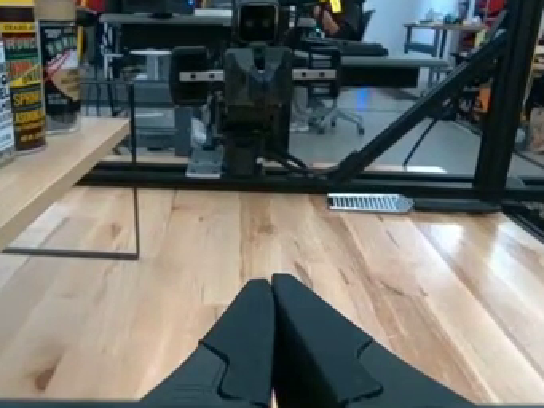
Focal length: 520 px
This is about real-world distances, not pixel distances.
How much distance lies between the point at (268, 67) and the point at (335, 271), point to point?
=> 22.3 centimetres
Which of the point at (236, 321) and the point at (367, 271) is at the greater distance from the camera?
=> the point at (367, 271)
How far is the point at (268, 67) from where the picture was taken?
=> 54.0 centimetres
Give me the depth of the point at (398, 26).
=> 481.9 centimetres
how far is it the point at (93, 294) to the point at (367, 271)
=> 27.5 centimetres
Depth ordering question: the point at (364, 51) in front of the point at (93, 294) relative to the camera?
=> nope
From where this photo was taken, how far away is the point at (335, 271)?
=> 54.3 centimetres
